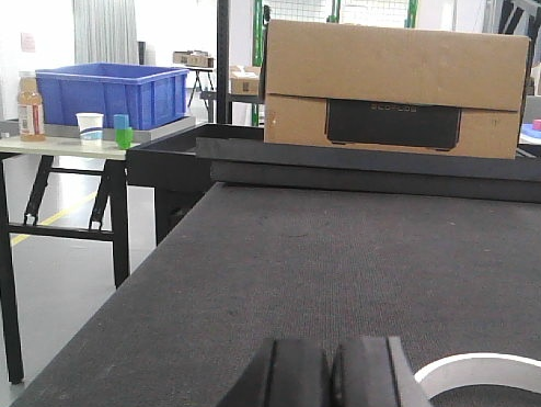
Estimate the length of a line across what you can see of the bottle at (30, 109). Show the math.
True span ≈ 18.4 cm
Endpoints: (27, 72), (33, 141)
Span in the image = √((33 - 27)² + (141 - 72)²) = 69 px
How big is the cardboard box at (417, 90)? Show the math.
True span ≈ 43.8 cm
Endpoints: (266, 80), (521, 98)
Span in the image = √((521 - 266)² + (98 - 80)²) = 256 px
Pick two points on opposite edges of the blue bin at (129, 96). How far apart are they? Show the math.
True span ≈ 42.0 cm
Endpoints: (39, 91), (185, 100)
Span in the image = √((185 - 39)² + (100 - 91)²) = 146 px
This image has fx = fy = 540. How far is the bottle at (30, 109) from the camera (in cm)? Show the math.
Depth = focal length · true span / span in the image = 540 · 18.4 / 69 = 144.0 cm
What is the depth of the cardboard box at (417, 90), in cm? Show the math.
Depth = focal length · true span / span in the image = 540 · 43.8 / 256 = 92.4 cm
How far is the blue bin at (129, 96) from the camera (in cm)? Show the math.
Depth = focal length · true span / span in the image = 540 · 42.0 / 146 = 155.3 cm
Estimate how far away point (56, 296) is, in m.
2.174
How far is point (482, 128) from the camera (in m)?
0.949
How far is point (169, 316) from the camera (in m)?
0.490
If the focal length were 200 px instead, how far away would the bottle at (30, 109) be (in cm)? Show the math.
Depth = focal length · true span / span in the image = 200 · 18.4 / 69 = 53.3 cm
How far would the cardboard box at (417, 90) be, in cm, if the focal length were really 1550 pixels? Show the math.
Depth = focal length · true span / span in the image = 1550 · 43.8 / 256 = 265.2 cm
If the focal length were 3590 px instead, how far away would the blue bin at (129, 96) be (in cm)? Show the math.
Depth = focal length · true span / span in the image = 3590 · 42.0 / 146 = 1032.7 cm
